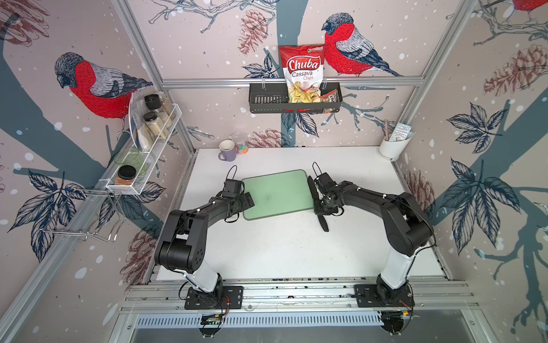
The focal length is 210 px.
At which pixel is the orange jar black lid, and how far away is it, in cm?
(126, 174), 60.5 cm
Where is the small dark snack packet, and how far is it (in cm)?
(332, 97), 87.0 cm
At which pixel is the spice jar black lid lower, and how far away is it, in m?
(153, 122), 0.765 m
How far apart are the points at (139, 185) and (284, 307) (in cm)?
65.2
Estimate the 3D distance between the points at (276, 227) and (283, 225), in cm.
3.0
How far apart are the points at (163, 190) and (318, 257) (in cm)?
77.6
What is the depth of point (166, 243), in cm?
47.5
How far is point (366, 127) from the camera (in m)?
1.205
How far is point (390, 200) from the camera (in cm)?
53.3
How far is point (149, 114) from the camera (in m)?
0.767
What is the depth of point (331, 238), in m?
0.886
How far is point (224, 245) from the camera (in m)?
0.910
